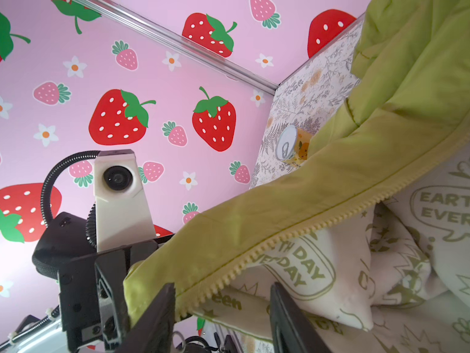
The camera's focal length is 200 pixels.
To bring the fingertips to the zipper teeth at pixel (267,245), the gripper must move 1 inch to the right, 0 inches up and 1 inch forward.
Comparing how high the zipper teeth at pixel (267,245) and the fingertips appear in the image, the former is higher.
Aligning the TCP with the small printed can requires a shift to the right.
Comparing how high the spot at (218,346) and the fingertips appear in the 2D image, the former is lower.
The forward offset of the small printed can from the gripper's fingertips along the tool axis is 13 inches.
